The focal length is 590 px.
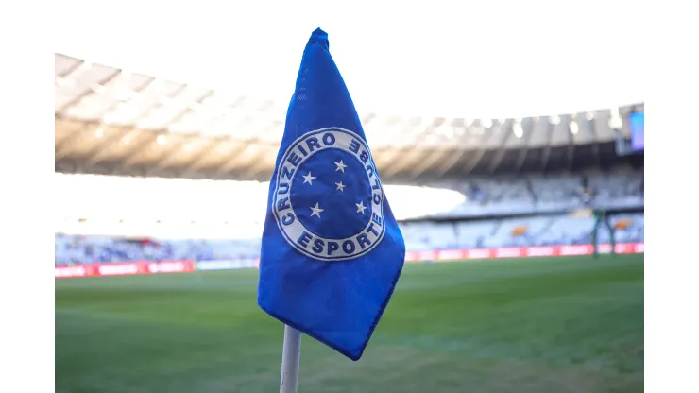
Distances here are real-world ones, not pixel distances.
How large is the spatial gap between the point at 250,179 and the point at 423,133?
4796mm

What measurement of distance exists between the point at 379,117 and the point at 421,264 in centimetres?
386

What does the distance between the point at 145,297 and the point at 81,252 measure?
591cm

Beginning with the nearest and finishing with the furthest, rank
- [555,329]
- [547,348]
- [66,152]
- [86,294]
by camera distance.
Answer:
[547,348] → [555,329] → [86,294] → [66,152]

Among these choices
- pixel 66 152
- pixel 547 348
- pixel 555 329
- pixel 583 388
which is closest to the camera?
pixel 583 388

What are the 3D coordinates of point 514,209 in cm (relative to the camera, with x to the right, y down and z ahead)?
(556, 43, 1992)

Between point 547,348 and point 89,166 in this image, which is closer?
point 547,348

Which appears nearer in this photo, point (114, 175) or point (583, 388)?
point (583, 388)

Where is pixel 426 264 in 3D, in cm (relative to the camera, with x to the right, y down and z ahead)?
(194, 172, 1486)

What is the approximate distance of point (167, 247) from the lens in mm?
15664

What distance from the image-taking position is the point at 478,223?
65.2 feet

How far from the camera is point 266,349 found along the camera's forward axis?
404 cm

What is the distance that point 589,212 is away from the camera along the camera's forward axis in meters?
19.3

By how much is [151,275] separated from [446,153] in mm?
8857

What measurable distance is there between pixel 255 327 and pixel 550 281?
16.2 feet

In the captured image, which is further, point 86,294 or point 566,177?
point 566,177

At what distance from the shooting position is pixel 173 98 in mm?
12938

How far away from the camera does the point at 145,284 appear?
1052 cm

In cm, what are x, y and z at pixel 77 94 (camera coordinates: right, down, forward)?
(-499, -187, 1085)

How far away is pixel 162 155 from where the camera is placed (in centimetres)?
1481

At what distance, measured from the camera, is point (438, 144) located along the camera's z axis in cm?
1652

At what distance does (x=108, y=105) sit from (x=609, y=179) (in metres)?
13.8

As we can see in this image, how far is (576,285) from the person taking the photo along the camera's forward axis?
7.44m
